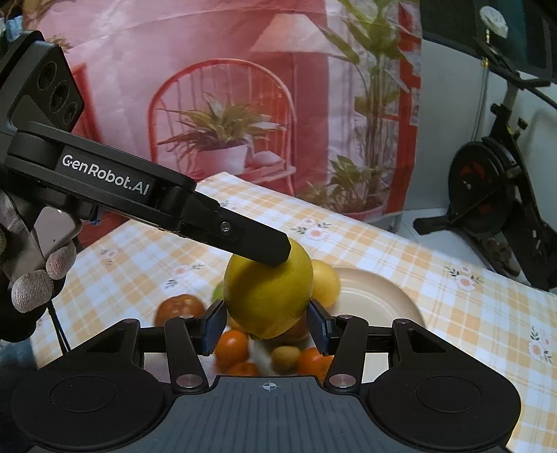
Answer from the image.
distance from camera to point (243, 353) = 24.8 centimetres
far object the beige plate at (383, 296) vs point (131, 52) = point (131, 52)
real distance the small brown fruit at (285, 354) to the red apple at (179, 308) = 11.9 centimetres
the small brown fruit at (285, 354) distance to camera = 23.8 centimetres
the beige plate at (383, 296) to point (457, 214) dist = 120.7 centimetres
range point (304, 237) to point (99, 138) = 58.7 centimetres
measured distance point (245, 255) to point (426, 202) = 156.3 centimetres
